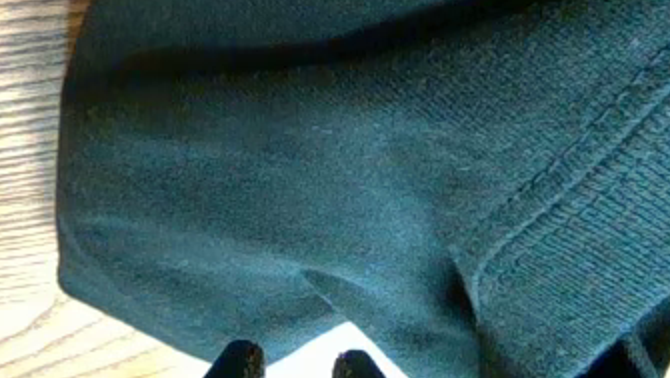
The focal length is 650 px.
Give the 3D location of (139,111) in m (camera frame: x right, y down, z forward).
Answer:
(-0.042, -0.017, 0.135)

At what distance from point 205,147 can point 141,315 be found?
0.264 feet

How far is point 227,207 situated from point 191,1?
0.163 ft

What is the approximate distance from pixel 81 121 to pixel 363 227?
0.222ft

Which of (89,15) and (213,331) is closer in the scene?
(89,15)

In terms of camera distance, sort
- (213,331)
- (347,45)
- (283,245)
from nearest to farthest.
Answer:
(347,45) → (283,245) → (213,331)

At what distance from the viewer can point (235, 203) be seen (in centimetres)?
15.1

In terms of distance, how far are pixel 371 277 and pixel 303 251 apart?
0.064 feet

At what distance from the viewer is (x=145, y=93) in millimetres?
135

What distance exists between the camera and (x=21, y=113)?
15.0 cm

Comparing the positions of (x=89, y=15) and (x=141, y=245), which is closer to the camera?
(x=89, y=15)

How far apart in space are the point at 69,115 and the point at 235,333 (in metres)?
0.096

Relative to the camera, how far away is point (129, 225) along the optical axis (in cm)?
16.0

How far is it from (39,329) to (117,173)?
0.094m

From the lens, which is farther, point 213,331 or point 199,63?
point 213,331

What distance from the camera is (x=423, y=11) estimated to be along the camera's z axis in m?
0.120

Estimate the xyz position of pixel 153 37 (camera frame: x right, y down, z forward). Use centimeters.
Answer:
(-3.7, -3.1, 13.0)

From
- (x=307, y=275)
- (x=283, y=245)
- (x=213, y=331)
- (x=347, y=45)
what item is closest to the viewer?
(x=347, y=45)

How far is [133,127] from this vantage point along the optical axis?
5.40 inches

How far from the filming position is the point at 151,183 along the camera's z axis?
147 mm

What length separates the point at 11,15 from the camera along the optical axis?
132 millimetres

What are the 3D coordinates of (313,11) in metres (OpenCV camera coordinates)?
(-0.004, -0.034, 0.122)

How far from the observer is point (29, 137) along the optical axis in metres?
0.156
